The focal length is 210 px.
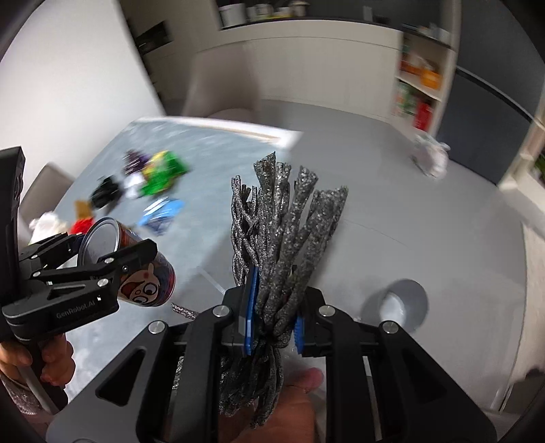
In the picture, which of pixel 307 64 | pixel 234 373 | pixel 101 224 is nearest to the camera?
pixel 234 373

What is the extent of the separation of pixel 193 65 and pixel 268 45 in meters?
1.03

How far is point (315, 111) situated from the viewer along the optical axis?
71.50 inches

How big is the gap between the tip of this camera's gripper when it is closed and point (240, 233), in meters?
0.03

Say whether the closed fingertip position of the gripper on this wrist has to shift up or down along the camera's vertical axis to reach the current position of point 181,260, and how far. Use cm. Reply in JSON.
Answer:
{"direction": "down", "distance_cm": 2.8}

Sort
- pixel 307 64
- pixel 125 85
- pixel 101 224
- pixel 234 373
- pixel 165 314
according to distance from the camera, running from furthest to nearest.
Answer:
pixel 307 64, pixel 125 85, pixel 165 314, pixel 101 224, pixel 234 373

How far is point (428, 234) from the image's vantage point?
98.7 centimetres

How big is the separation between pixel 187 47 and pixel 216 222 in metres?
2.80

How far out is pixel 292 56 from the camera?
152.6 cm

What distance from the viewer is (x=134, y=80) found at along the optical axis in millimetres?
968

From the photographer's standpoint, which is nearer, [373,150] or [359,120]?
[373,150]

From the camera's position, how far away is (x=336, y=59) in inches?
53.50

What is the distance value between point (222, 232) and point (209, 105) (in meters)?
1.12

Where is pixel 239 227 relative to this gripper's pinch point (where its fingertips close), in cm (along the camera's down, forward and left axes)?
(-3.1, 0.3, 2.1)

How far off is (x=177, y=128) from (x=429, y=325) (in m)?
1.36

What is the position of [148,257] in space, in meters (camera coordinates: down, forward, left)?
(0.028, 0.132, 0.089)

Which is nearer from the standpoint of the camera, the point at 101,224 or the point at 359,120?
the point at 101,224

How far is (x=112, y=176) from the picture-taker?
49.4 cm

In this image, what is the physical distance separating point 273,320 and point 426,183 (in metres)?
1.58

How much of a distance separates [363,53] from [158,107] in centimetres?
166.9

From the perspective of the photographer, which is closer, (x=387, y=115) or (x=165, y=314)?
(x=165, y=314)

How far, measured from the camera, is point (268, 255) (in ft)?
0.31

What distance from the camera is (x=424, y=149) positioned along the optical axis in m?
1.16

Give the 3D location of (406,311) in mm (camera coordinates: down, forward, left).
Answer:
(411, 726, -603)

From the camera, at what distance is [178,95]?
8.825 ft

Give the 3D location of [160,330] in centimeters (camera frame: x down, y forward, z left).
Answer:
(4.0, 6.0, 4.0)

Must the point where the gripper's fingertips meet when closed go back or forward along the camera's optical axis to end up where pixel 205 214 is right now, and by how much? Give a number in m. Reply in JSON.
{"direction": "forward", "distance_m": 0.215}
